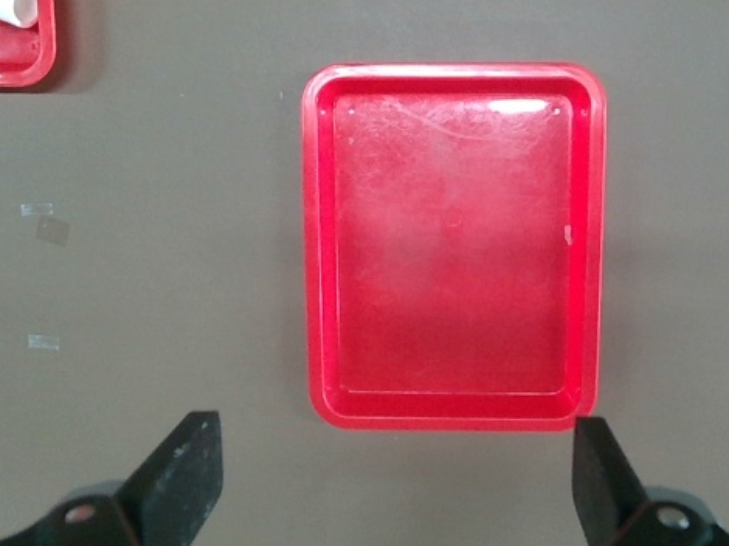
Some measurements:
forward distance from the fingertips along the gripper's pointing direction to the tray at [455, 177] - 39.8 cm.
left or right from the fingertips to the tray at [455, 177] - Right.
